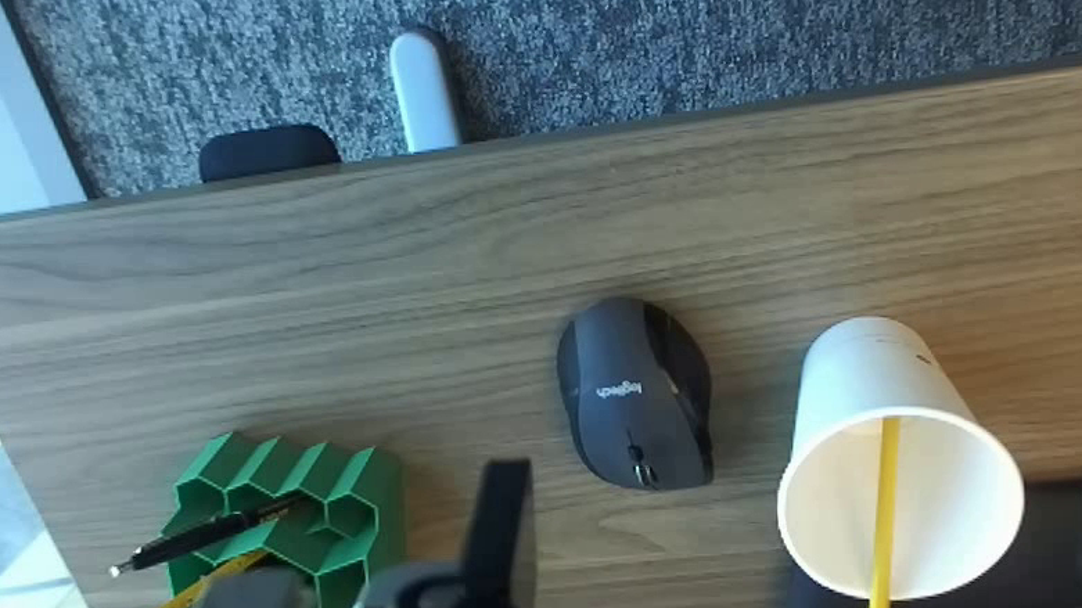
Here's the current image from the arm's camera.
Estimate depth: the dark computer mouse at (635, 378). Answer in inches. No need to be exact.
Relative to the camera, the dark computer mouse at (635, 378) sits at a depth of 18 inches.
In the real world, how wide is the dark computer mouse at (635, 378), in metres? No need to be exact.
Width-wise, the dark computer mouse at (635, 378) comes in at 0.07 metres.
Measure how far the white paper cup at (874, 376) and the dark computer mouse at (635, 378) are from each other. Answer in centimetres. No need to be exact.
The distance from the white paper cup at (874, 376) to the dark computer mouse at (635, 378) is 11 centimetres.
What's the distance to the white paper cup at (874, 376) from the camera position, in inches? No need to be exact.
The white paper cup at (874, 376) is at a depth of 16 inches.
